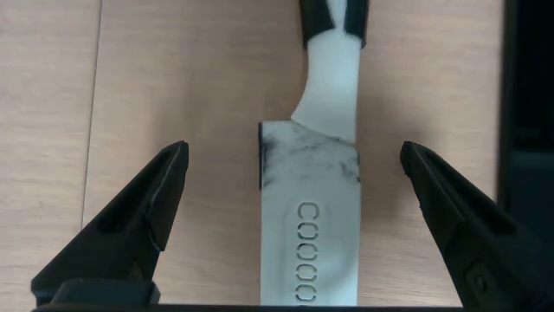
From the camera's point of view, which is nearer: the point at (32,192) or the point at (102,253)?
The point at (102,253).
i need the depth for the point at (33,154)
A rough figure will do. Write numbers in words.
One hundred fifty-nine millimetres.
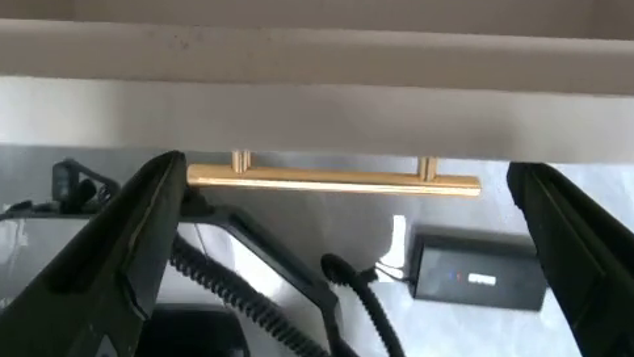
From the camera's point of view, which is nearer: the point at (88,205) or the point at (433,214)?
The point at (88,205).
i need the depth for the point at (38,158)
A rough figure will do. Write numbers in words.
Seven hundred two millimetres.
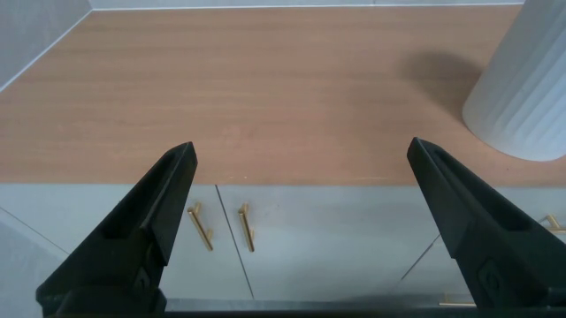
From the camera's point of view, which is nearer: the point at (240,114) or the holder at (522,88)?
The holder at (522,88).
i need the depth for the point at (187,26)
A rough figure will do. Write numbers in words.
Seven hundred four millimetres.
